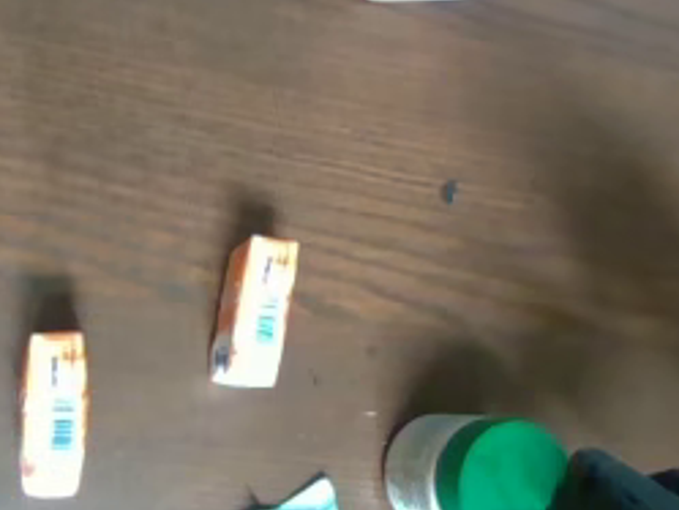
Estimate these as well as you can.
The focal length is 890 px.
Compute the depth of the surface at column 260, row 413 in camera coordinates. Measure in m.
Answer: 0.498
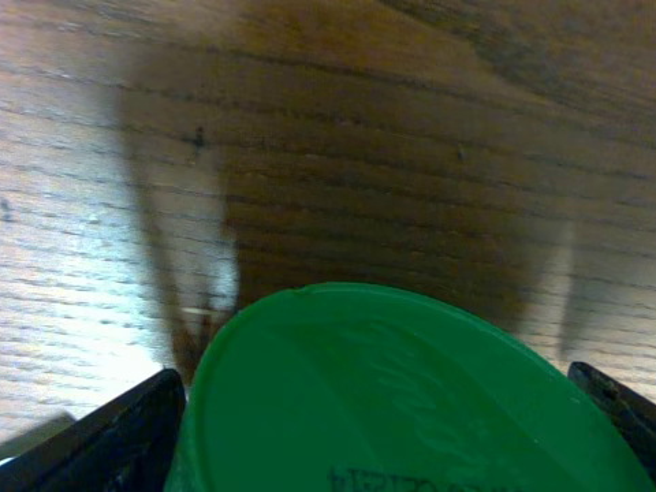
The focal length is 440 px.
Compute the depth of the surface at column 75, row 409 in camera coordinates. Measure in m.
Answer: 0.107
